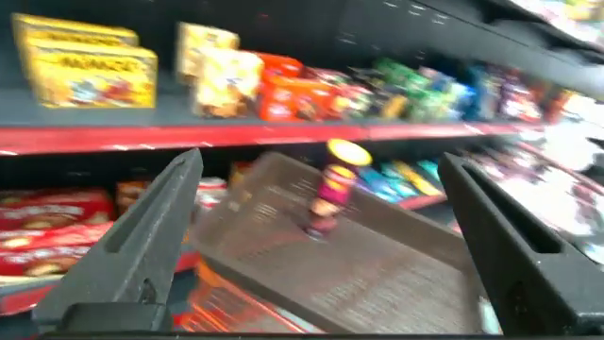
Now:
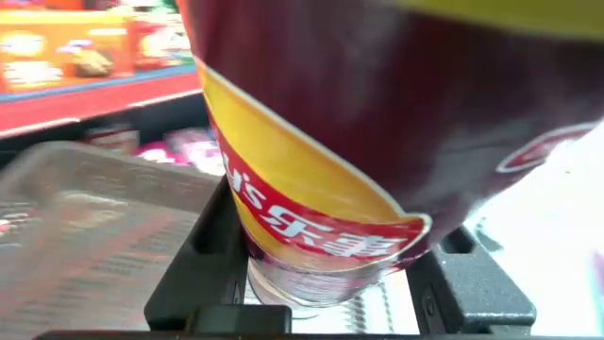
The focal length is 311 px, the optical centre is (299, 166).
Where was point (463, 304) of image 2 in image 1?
moved
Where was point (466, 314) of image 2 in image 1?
moved
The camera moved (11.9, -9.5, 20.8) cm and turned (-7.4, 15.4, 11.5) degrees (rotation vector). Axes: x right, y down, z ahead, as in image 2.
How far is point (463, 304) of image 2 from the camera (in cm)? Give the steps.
Same point in image 1: it moved, so can't triangulate
Depth ≈ 7.2 cm
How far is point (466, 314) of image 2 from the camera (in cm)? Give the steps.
Same point in image 1: it moved, so can't triangulate
Depth ≈ 7.0 cm
